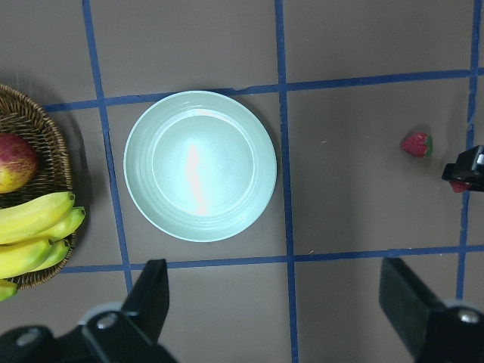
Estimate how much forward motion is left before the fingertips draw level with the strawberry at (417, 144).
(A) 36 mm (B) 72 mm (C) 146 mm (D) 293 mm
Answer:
D
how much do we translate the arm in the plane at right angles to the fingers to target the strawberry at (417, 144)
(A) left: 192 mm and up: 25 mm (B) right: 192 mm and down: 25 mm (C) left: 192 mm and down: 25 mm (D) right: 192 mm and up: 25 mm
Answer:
D
